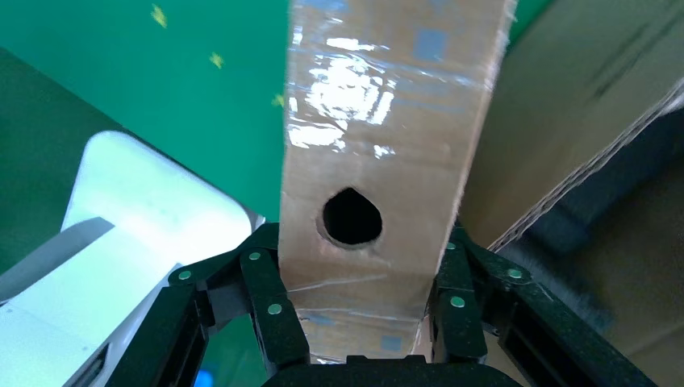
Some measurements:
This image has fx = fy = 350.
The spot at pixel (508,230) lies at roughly 15.7 cm from the camera.
